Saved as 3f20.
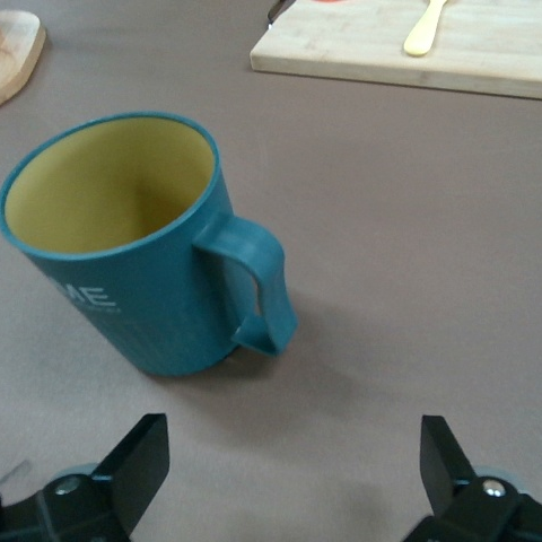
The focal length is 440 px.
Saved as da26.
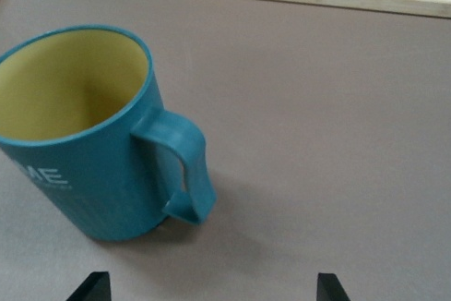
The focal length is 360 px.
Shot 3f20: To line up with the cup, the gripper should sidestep left.
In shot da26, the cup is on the left.
